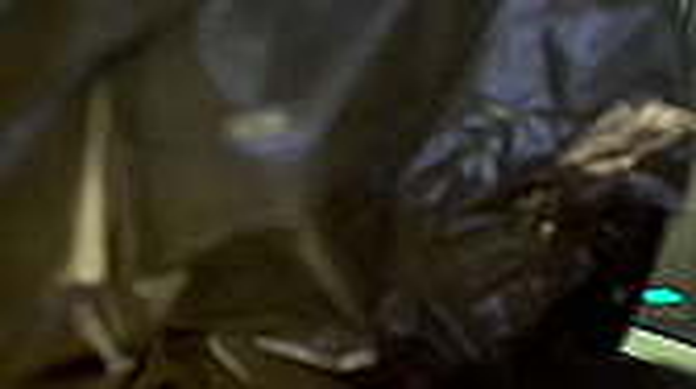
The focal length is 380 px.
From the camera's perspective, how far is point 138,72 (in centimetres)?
12.3

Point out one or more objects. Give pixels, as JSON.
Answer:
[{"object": "trash bag", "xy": [486, 208]}]

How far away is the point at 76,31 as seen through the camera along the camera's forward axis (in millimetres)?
118

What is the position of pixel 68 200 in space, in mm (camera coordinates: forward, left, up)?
(120, 89, -2)

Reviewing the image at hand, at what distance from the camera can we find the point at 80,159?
120 mm

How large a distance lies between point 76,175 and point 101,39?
4.5 centimetres

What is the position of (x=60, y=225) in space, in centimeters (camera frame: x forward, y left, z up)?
(12.0, 9.2, -1.0)

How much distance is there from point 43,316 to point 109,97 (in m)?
0.072

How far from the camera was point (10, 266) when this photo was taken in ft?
0.376

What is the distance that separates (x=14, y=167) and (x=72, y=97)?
2.7 cm

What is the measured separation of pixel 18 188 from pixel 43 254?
0.022 meters

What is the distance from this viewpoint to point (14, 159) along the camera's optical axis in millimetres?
113

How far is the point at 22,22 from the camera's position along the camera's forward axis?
0.112 meters

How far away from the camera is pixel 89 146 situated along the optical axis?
0.398ft

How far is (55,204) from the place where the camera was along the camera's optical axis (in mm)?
118
